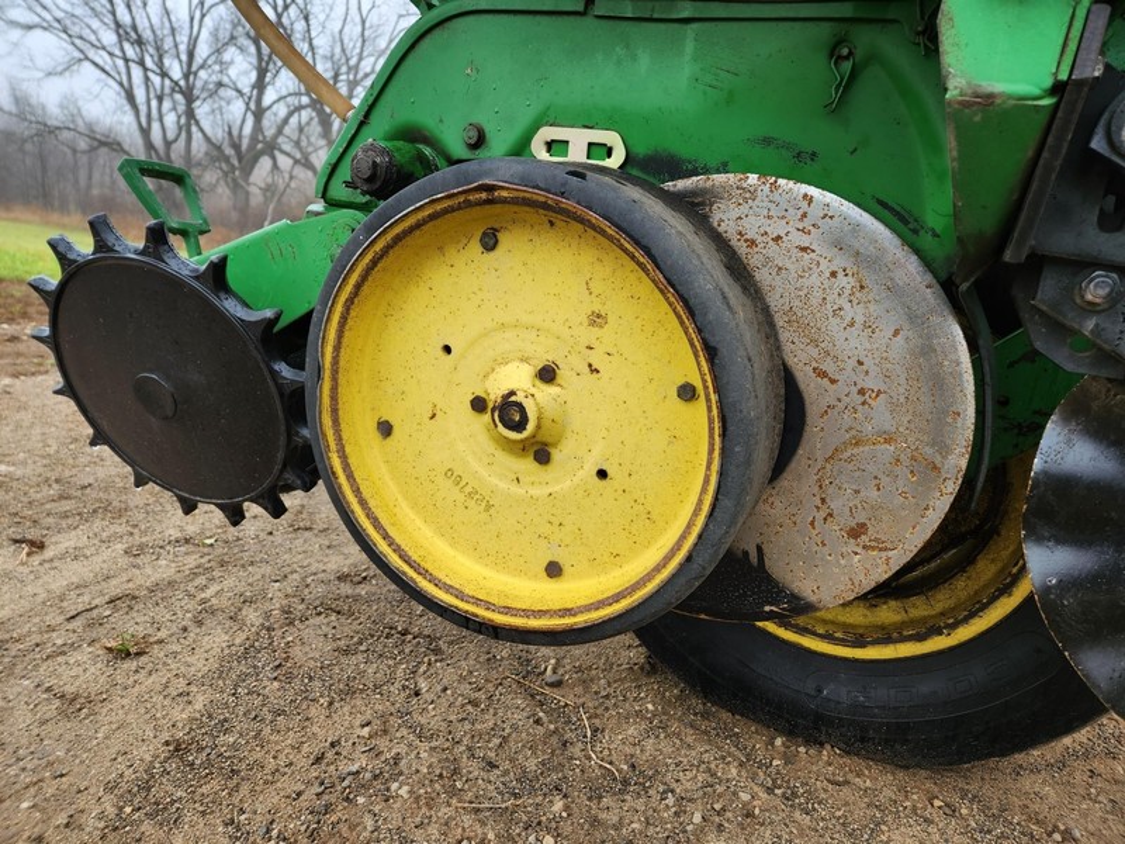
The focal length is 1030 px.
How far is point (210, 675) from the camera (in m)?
1.136
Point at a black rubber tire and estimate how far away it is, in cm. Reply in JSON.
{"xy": [886, 691], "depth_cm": 100.4}
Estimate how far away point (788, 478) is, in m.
0.870
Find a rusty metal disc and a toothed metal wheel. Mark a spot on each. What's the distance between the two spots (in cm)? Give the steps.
Rusty metal disc: pixel (843, 398), depth ≈ 84.6 cm
Toothed metal wheel: pixel (177, 373), depth ≈ 104.2 cm
Offset in the image plane ≈ 62.2 cm
Depth offset = 104.2 − 84.6 = 19.6 cm
Straight-line distance = √(offset in the image plane² + depth offset²) = √(62.2² + 19.6²) = 65.2 cm
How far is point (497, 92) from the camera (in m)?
0.963
